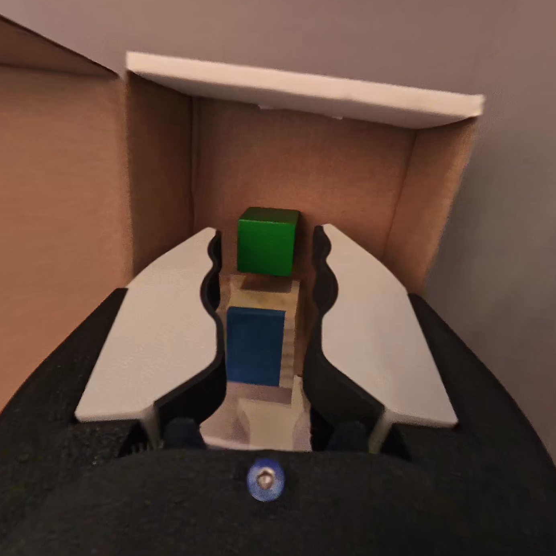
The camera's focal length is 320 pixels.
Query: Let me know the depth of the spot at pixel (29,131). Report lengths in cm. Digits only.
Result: 9.6
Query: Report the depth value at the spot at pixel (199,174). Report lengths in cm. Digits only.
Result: 15.3
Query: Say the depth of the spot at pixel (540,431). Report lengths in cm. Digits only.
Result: 20.0
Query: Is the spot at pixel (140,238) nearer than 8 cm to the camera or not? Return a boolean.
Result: False
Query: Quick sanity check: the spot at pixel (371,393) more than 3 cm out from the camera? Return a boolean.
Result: True
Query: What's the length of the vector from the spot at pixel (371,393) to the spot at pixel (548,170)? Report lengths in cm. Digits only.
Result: 14.1
